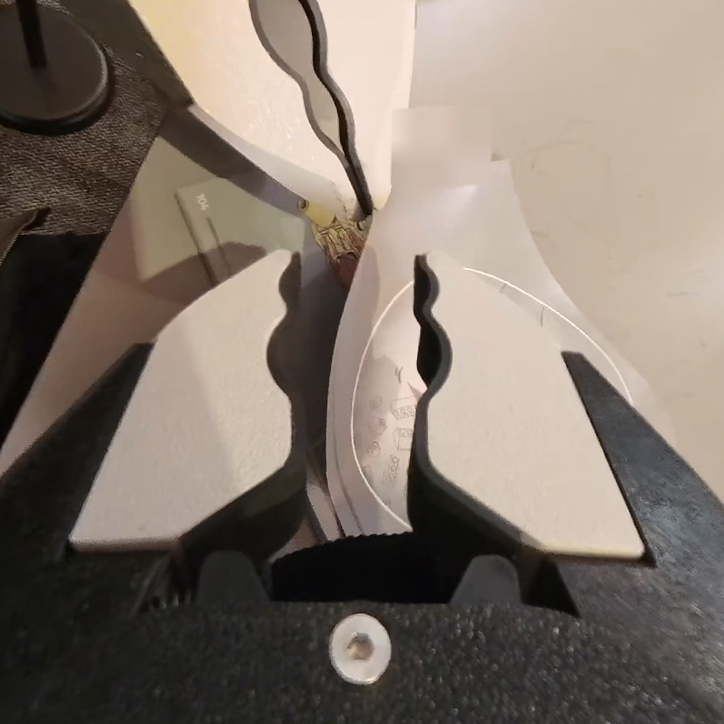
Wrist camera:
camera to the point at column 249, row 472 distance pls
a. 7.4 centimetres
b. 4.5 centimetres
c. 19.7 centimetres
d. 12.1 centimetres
a. 7.4 centimetres

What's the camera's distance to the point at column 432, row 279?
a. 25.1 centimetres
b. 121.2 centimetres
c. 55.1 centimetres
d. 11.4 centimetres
d. 11.4 centimetres

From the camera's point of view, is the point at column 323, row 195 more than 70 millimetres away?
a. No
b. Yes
b. Yes

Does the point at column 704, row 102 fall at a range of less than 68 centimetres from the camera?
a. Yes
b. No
a. Yes

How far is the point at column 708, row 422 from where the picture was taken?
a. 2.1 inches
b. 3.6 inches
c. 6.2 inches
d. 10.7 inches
d. 10.7 inches

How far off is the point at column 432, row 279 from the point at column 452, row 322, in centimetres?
1.7 centimetres.

